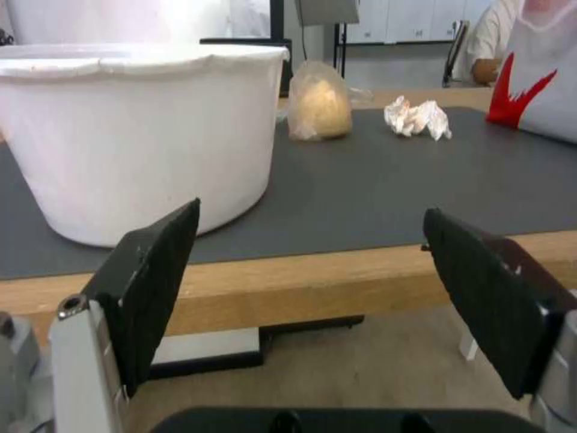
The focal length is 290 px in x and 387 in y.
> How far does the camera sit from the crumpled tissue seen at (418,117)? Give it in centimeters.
Looks like 42.1 centimeters.
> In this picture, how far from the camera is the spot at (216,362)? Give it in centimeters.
The camera is 108.9 centimeters from the spot at (216,362).
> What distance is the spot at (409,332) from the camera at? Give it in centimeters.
About 122.9 centimeters from the camera.
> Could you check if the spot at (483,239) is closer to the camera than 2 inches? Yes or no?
no
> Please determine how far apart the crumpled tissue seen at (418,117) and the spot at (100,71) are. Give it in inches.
It's about 15.7 inches.
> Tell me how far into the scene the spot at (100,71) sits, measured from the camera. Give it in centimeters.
Approximately 14.7 centimeters.
